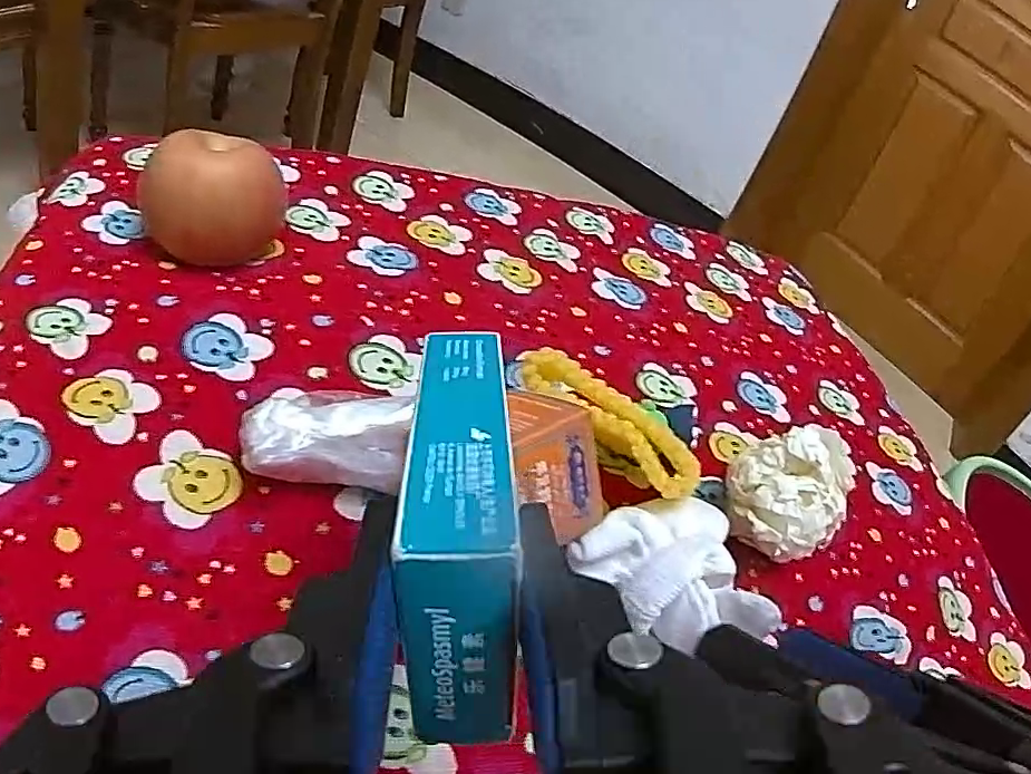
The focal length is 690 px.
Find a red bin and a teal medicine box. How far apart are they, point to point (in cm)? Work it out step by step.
Red bin: pixel (1025, 568), depth ≈ 44.5 cm
Teal medicine box: pixel (458, 534), depth ≈ 9.8 cm
Offset in the image plane ≈ 53.9 cm
Depth offset = 44.5 − 9.8 = 34.7 cm
Total distance = √(offset in the image plane² + depth offset²) = √(53.9² + 34.7²) = 64.1 cm
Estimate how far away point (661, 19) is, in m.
1.664
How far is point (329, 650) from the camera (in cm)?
7.8
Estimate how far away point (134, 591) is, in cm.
19.0
